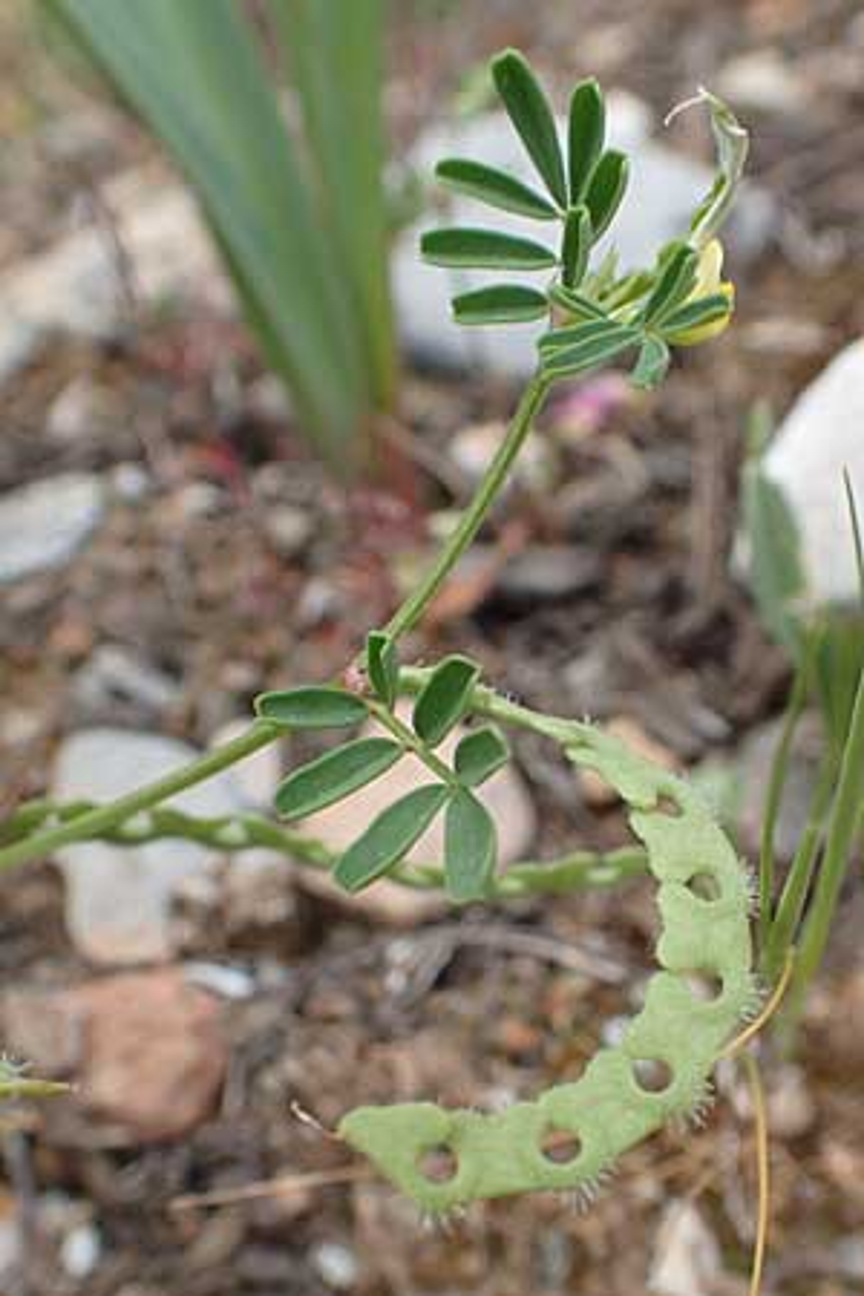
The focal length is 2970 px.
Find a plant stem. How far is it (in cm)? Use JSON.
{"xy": [473, 511], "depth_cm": 11.8}
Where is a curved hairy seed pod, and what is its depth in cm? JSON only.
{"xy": [646, 1041], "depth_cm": 11.4}
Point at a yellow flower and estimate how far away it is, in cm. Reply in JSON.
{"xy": [707, 289], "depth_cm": 12.2}
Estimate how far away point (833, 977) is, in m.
0.160
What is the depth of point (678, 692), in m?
0.179
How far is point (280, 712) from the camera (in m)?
0.117
